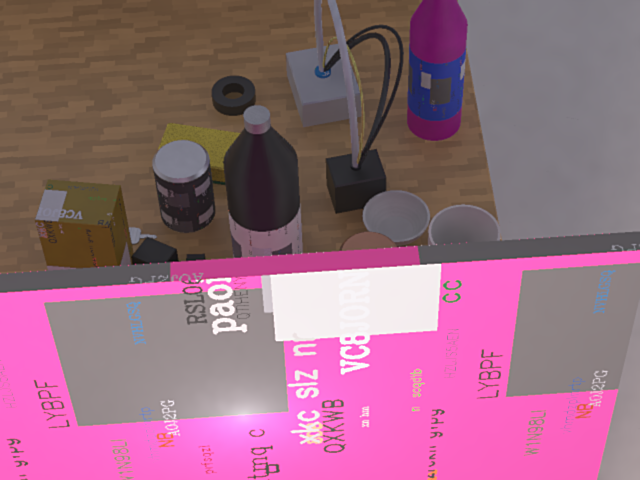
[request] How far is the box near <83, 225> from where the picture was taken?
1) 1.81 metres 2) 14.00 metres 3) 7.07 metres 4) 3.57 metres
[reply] 1) 1.81 metres
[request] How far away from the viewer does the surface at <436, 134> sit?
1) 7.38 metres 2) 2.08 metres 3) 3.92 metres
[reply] 2) 2.08 metres
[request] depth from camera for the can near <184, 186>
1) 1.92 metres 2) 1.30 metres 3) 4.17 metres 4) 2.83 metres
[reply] 1) 1.92 metres
